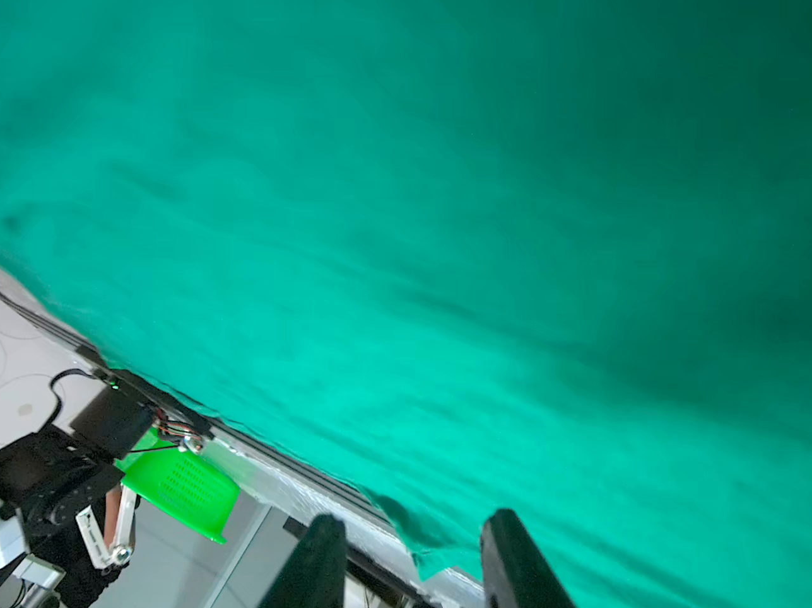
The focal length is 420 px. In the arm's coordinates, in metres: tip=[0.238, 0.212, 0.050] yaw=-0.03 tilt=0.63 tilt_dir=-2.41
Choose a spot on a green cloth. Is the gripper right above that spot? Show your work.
Green cloth: at (547, 209)
Going straight down, the gripper lands at: (473, 405)
Error right in the picture: about 0.004 m
Error up in the picture: about 0.066 m
Picture right, in the arm's axes = (cos(yaw), sin(yaw)) = (cos(-0.03), sin(-0.03)) = (1.000, -0.030)
Picture up, in the arm's axes = (-sin(yaw), cos(yaw)) = (0.030, 1.000)
Move = error right * picture right + error up * picture up = 0.004 * (1.000, -0.030) + 0.066 * (0.030, 1.000) = (0.006, 0.066) m
Goal = tip + move = (0.238, 0.212) + (0.006, 0.066) = (0.244, 0.278) m
Distance to move = sqrt(0.006^2 + 0.066^2) = 0.066 m
Lined up (within 0.02 m)? 0.066 >= 0.02, so no
